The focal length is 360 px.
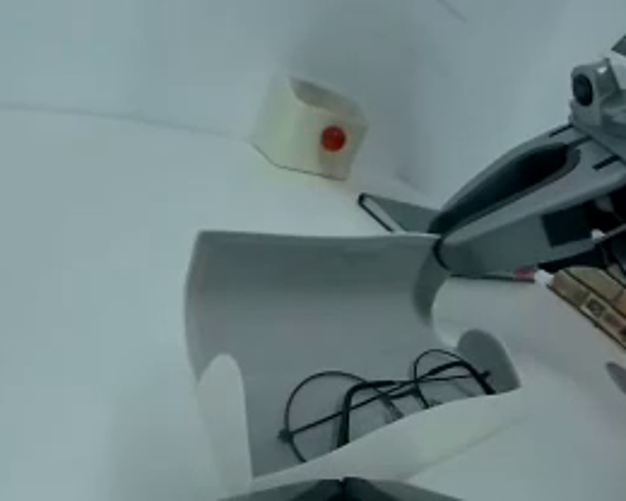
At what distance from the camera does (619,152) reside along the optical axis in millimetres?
135

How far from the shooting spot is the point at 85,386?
0.121 metres

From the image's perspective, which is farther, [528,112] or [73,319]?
[528,112]

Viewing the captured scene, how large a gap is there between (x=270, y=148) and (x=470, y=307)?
0.321 meters

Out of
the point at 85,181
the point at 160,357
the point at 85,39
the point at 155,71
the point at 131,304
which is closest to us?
the point at 160,357

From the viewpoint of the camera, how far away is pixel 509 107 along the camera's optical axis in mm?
754

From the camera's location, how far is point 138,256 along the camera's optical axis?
0.672 ft

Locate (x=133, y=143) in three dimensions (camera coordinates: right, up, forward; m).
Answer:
(-0.190, 0.117, 0.372)

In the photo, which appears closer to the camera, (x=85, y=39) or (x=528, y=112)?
(x=85, y=39)

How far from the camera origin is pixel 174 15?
41.0cm

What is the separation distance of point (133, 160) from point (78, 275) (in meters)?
0.195

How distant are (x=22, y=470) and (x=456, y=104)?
790 millimetres

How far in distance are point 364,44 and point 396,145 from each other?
0.643ft

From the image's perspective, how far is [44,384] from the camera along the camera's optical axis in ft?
0.375

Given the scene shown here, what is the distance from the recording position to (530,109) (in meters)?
0.790

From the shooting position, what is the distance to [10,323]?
0.432 ft

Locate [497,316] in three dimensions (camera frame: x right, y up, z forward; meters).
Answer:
(0.171, -0.058, 0.308)

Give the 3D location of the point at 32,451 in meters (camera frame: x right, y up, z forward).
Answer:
(-0.093, -0.061, 0.091)

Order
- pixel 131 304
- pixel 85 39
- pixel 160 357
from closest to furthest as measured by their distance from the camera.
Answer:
pixel 160 357 < pixel 131 304 < pixel 85 39

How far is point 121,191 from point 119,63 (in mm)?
248

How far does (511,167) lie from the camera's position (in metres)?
0.204

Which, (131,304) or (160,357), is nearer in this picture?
(160,357)

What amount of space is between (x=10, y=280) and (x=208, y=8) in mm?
418
